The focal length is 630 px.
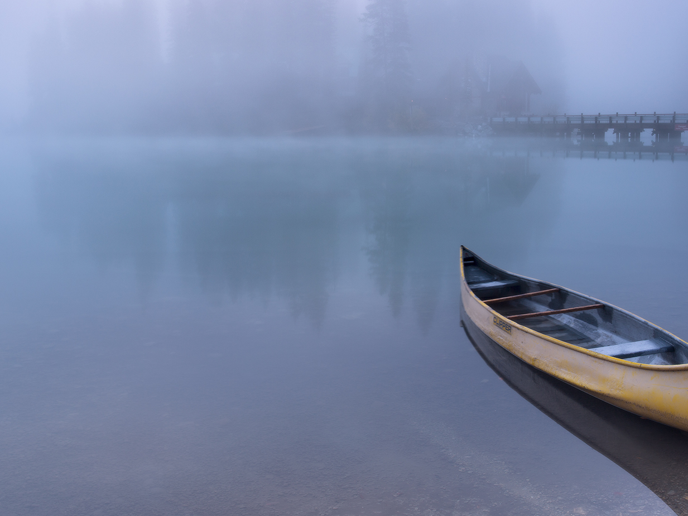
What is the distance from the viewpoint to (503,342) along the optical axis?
33.6 ft

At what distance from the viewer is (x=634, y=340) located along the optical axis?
9.49m

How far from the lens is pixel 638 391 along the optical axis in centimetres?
774

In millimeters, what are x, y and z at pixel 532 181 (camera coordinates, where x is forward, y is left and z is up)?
(38211, -11517, 4729)

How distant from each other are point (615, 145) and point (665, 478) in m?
70.9

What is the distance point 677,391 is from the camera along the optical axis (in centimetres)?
730

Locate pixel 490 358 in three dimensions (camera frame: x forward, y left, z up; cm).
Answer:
(1068, -247, -168)

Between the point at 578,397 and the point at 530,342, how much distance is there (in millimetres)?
988

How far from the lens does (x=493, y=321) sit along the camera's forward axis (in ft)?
34.2

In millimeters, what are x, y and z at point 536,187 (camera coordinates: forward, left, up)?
(35414, -10921, 4034)

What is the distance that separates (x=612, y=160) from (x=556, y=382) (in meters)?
48.8

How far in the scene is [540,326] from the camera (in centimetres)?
1084

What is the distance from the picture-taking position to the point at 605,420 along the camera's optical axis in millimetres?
8522

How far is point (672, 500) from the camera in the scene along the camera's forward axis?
6850mm

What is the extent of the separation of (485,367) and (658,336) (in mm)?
2678

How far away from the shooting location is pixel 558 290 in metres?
11.7
